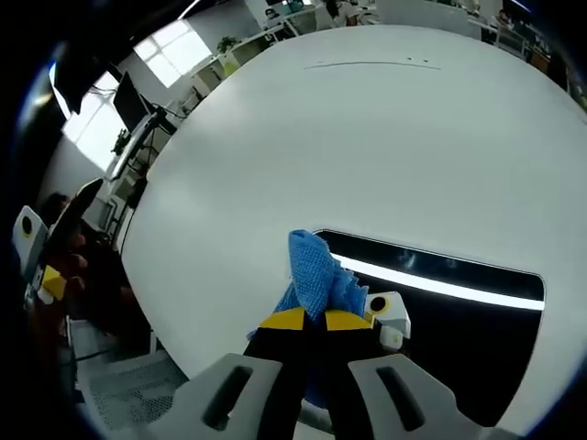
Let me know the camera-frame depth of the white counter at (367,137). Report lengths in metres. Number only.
0.186

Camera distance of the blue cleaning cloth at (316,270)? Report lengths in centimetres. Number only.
10.6

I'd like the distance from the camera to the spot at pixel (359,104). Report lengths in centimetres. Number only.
21.5

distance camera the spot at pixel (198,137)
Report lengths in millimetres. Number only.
370

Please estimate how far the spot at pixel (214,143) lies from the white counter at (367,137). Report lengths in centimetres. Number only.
27.3

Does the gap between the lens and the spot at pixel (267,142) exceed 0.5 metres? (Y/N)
N

